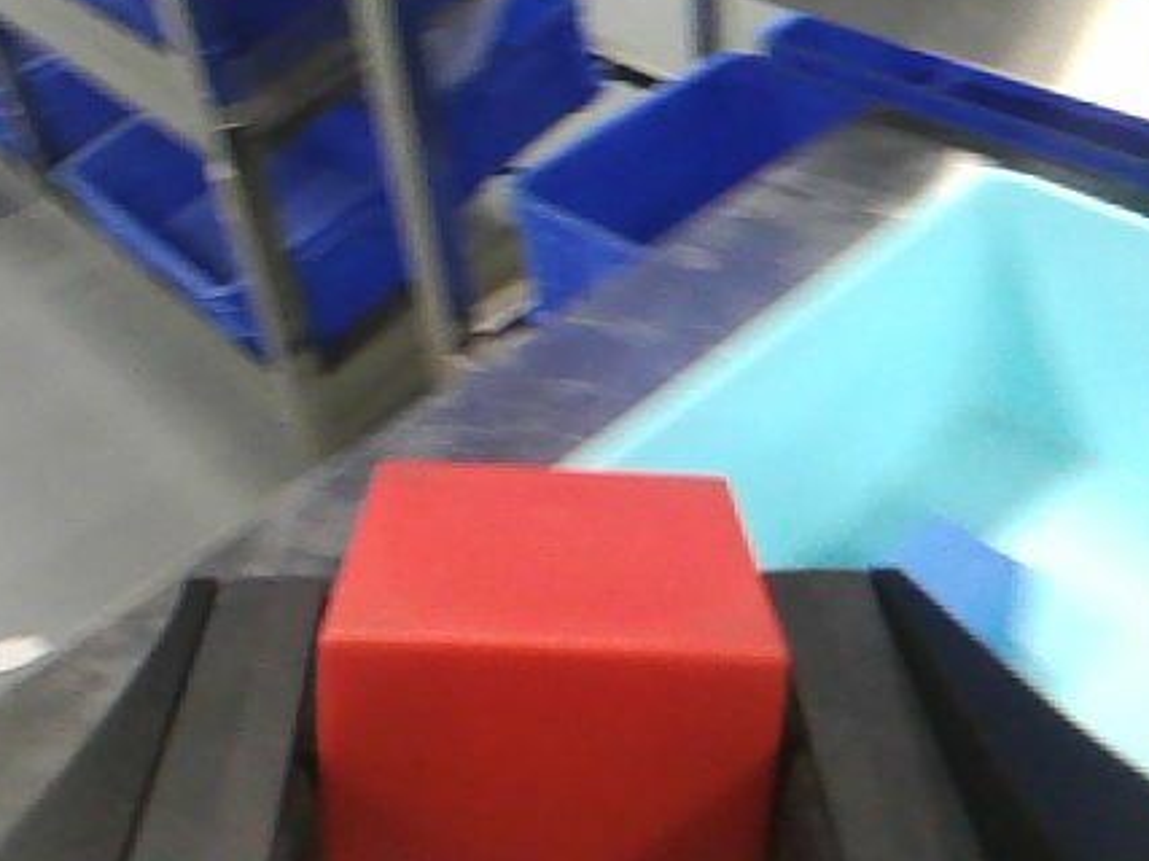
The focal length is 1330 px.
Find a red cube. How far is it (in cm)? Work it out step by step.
Location: (552, 663)
Opposite edges: (321, 727), (781, 727)
Size in the image = 781 - 321 = 460 px
Actual size ~ 3.2 cm
Distance = focal length * actual size / size in the image = 1330 * 3.2 / 460 = 9.3 cm
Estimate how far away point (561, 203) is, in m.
1.238
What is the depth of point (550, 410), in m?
0.536
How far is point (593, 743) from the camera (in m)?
0.092
